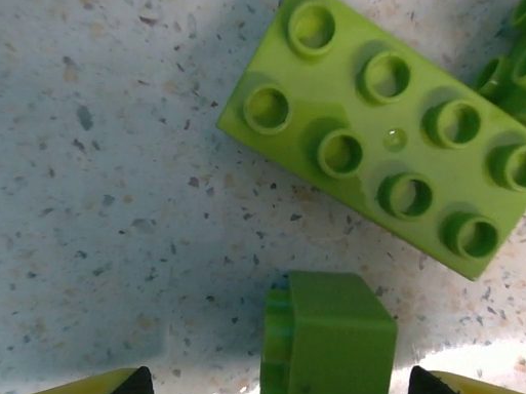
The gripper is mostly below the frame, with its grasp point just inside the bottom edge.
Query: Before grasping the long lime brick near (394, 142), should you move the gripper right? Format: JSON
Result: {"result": true}
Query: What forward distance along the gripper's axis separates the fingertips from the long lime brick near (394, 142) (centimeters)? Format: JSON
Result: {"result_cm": 1.0}
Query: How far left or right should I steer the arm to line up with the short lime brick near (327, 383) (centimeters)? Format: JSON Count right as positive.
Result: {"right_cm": 0.9}
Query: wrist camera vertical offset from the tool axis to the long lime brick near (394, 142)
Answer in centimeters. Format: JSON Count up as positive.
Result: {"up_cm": 5.5}
